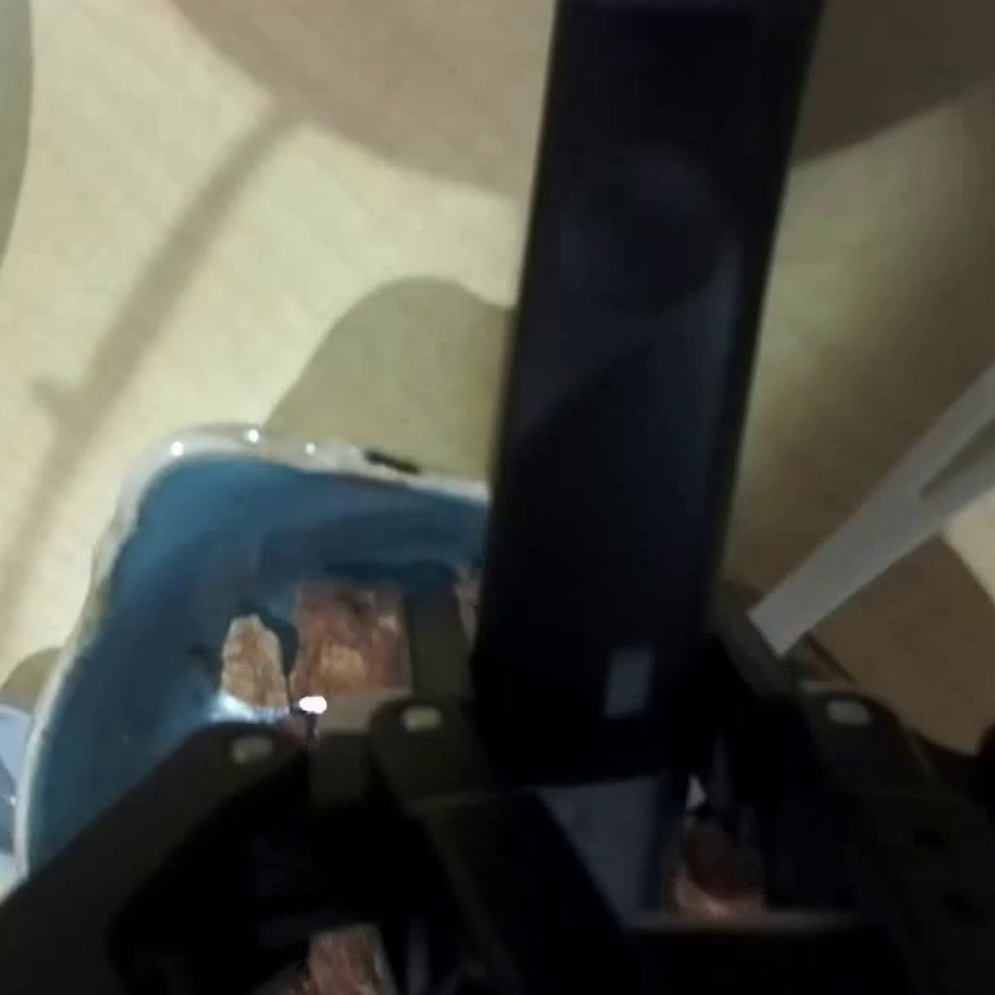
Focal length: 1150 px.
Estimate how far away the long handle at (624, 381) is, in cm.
13.3
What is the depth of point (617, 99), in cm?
12.8
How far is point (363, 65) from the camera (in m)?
0.209
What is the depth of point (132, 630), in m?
0.223
